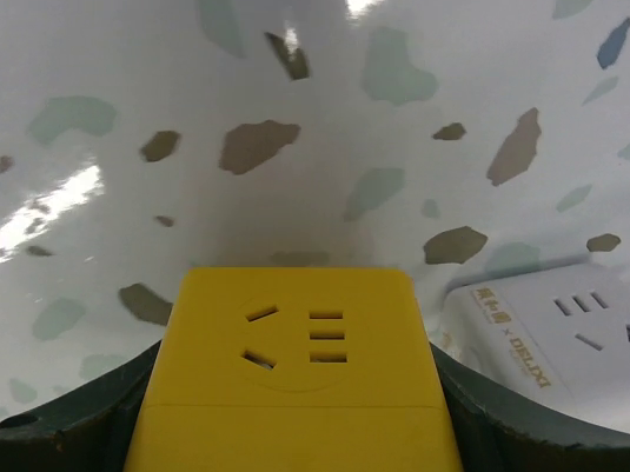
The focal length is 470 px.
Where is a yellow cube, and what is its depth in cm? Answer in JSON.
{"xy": [293, 430], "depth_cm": 8.4}
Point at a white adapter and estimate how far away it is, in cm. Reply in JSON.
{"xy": [565, 336], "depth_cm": 13.7}
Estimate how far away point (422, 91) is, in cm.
11.2
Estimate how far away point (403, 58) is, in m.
0.11
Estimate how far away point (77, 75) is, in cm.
9.6
